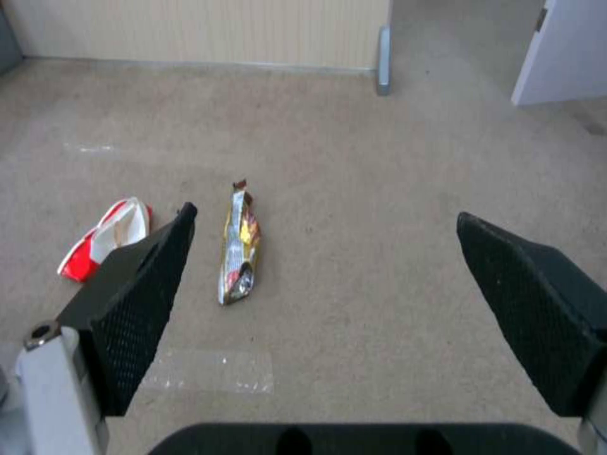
<question>What is the depth value of the spot at (x=150, y=275)?</question>
<answer>8.6cm</answer>
<question>Need depth of the spot at (x=337, y=284) from the camera.</question>
<answer>52.2cm</answer>
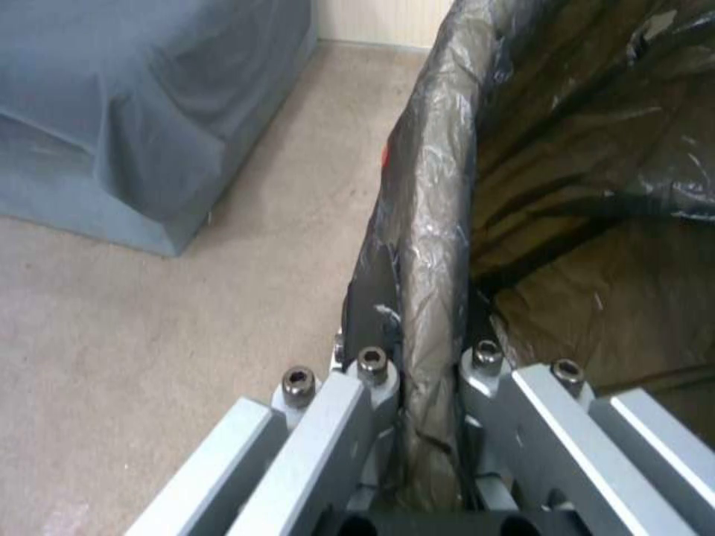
<question>What is the depth value of the spot at (x=275, y=342)?</question>
<answer>60.6cm</answer>
<question>Need depth of the spot at (x=362, y=91) from the camera.</question>
<answer>101.8cm</answer>
